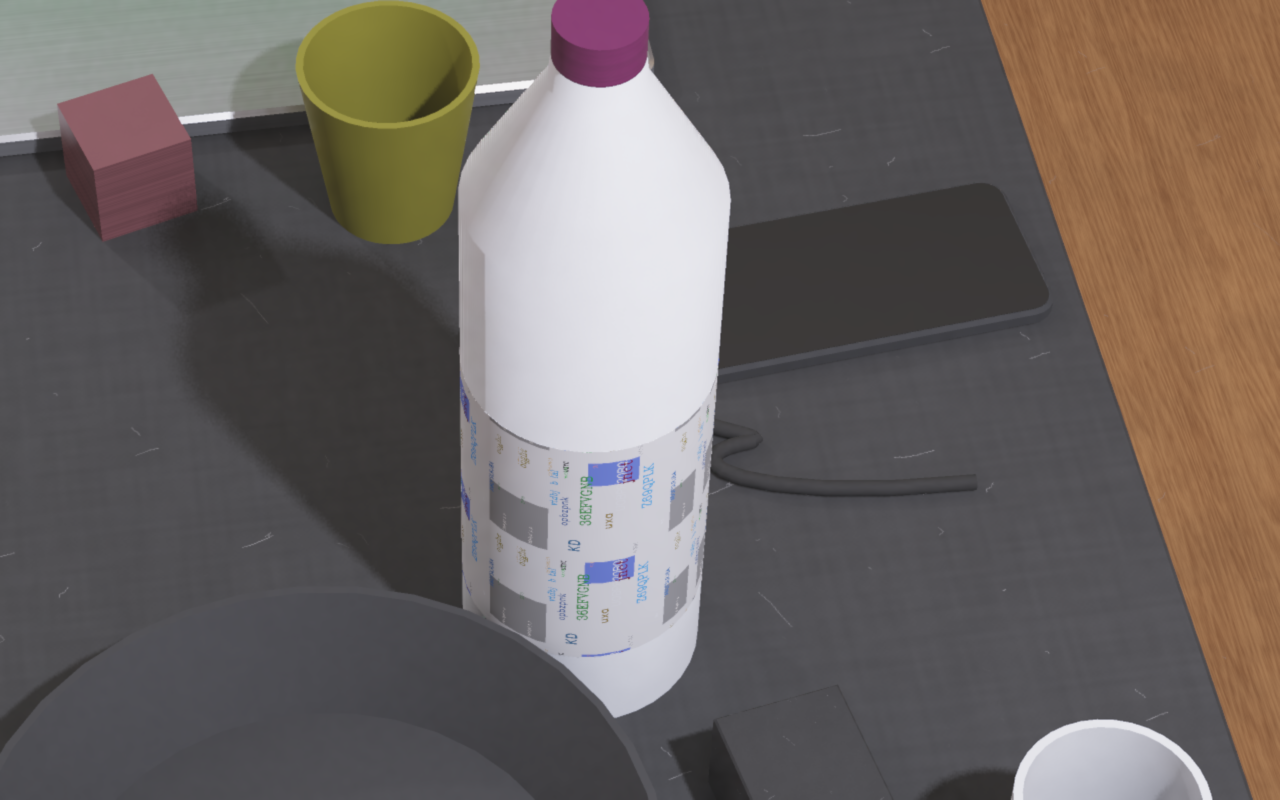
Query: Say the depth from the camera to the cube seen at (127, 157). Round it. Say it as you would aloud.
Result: Four feet.
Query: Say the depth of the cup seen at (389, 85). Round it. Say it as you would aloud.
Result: Five feet.
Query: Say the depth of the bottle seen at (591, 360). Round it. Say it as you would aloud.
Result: Four feet.
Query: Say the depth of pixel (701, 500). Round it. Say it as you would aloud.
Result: Four feet.
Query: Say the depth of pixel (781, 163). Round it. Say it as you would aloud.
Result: Five feet.
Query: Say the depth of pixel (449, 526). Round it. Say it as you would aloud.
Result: Four feet.
